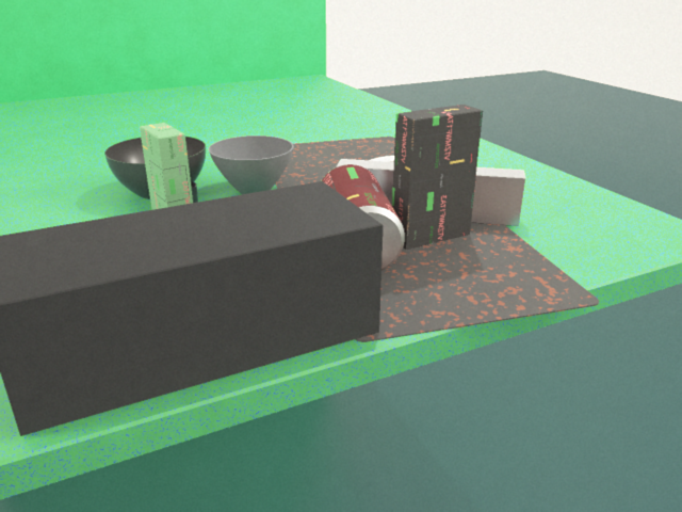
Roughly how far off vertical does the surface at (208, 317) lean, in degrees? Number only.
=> 0
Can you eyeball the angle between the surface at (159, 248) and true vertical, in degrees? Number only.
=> 90
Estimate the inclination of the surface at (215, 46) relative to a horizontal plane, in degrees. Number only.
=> 90
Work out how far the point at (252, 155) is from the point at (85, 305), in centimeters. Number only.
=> 43.8
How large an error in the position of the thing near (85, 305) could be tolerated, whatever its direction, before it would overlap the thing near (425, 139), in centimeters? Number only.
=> 9.5
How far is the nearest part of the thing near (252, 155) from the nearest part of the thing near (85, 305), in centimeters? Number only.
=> 18.7
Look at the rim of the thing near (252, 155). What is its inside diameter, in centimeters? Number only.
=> 9.5
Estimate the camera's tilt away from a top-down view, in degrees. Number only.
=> 63
